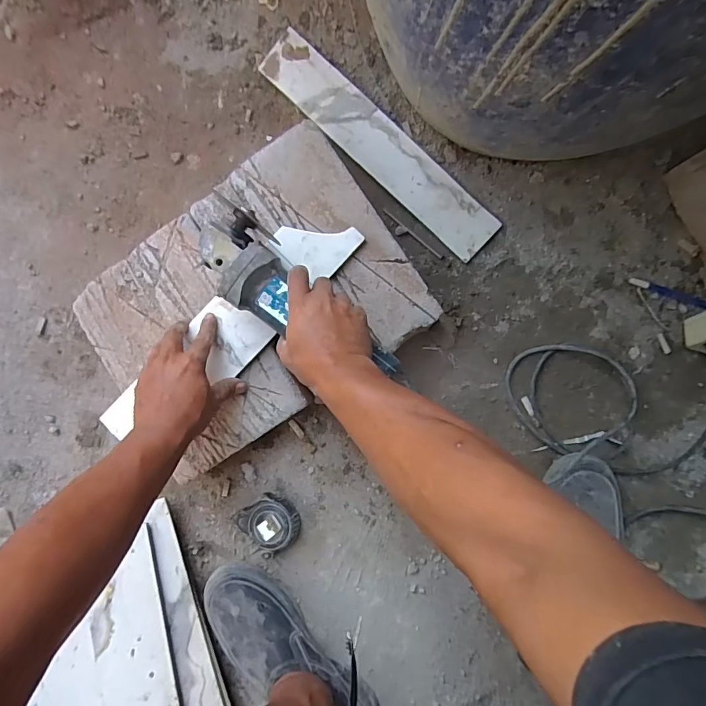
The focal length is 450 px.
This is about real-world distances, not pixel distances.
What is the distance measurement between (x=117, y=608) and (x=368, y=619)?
0.331 metres

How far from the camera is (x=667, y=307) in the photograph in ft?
2.076

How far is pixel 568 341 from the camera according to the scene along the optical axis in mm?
629

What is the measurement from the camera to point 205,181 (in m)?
0.655

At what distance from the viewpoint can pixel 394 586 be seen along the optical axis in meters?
0.612

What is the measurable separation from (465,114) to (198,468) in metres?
0.521

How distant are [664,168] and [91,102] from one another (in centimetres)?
80.5

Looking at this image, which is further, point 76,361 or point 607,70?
point 76,361

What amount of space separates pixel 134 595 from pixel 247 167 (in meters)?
0.577

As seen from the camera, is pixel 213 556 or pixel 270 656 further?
pixel 213 556

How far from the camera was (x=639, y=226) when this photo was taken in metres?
0.616

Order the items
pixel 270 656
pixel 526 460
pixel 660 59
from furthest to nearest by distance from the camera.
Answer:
pixel 526 460
pixel 270 656
pixel 660 59

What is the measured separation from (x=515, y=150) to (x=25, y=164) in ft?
2.220

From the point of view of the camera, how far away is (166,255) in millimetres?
578

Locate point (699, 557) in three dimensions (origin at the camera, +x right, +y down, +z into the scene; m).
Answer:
(0.455, 0.268, 0.592)

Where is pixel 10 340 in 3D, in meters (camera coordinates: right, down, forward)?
(-0.497, -0.018, 0.654)

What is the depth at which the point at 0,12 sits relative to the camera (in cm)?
63.3

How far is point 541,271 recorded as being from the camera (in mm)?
631

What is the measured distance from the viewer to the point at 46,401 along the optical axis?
659 millimetres

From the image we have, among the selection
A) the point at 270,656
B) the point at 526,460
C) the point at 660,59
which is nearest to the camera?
the point at 660,59

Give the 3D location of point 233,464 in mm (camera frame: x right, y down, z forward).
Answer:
(-172, 161, 648)

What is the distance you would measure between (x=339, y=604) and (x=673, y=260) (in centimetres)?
66.1

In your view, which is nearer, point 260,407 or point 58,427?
point 260,407
